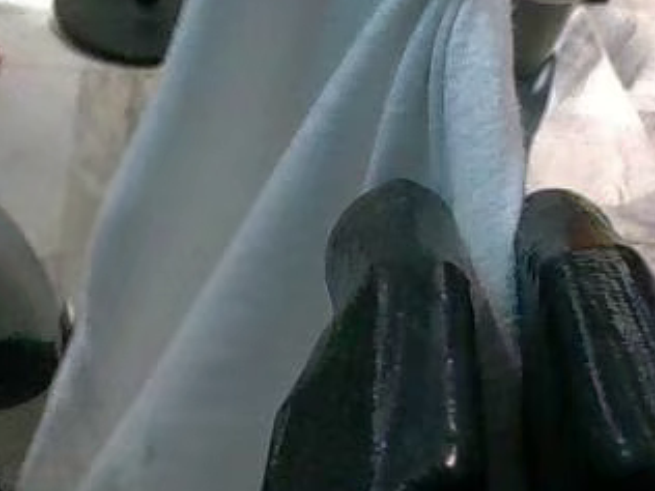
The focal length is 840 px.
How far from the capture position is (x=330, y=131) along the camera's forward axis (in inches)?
4.49

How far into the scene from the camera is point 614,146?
140.1 centimetres

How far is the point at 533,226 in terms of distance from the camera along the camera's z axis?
8.3 cm

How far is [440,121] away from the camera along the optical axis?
0.308 feet

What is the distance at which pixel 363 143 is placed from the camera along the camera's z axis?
11.0cm

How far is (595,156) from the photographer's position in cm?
137.8

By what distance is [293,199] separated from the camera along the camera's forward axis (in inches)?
4.77

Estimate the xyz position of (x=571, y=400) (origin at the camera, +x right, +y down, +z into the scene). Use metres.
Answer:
(0.019, 0.012, 0.063)

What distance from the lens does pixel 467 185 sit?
0.289 ft

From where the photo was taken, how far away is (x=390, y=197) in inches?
3.33

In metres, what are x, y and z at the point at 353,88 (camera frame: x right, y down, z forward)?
(0.003, -0.021, 0.110)
